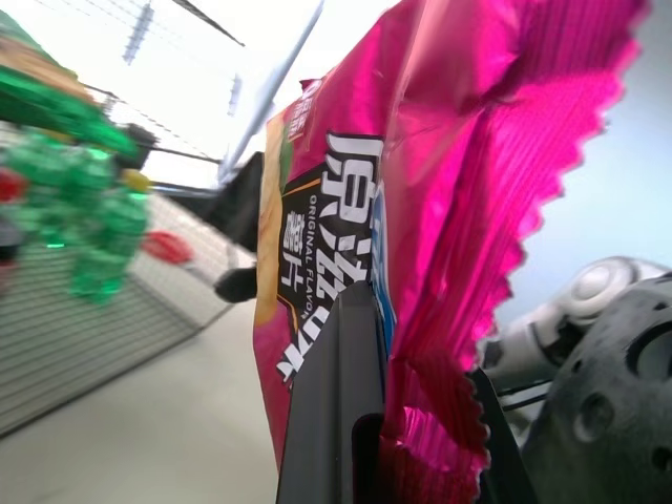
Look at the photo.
[request] Quick one: depth of the spot at (302, 197) (centimeters)? Number only.
[reply] 13.1
[request] How far back from the lens is the spot at (95, 366) (centimeters)? Number only.
[reply] 39.2
[request] The spot at (337, 284) or the spot at (21, 335), which one's closer?
[reply] spot at (337, 284)
[request] The spot at (373, 428) vs the spot at (366, 238), which is nearer the lens?
[reply] spot at (373, 428)
[request] In this picture, how far from the camera is the spot at (437, 112) (centimeters)? Number only.
[reply] 6.8
